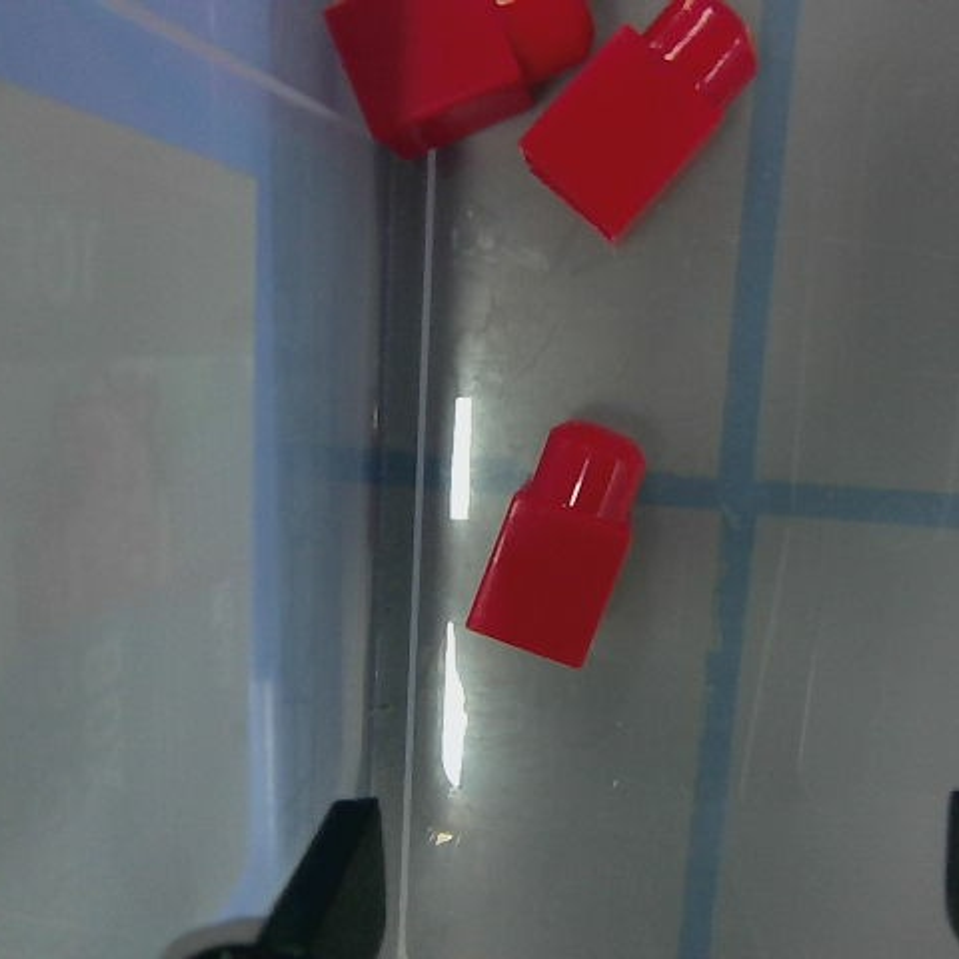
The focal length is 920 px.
Sanity check: how long is the lone red block really? (Unit: cm) A rough figure will do. Use a full sentence. Answer: The estimated length of the lone red block is 6 centimetres.
Let me know the depth of the lone red block. (Unit: cm) A rough figure will do. Use a full sentence. Answer: The lone red block appears at a camera distance of 23 centimetres.
Width of the lone red block please. (Unit: cm) A rough figure will do. Use a full sentence. Answer: In reality, the lone red block is 3 centimetres wide.
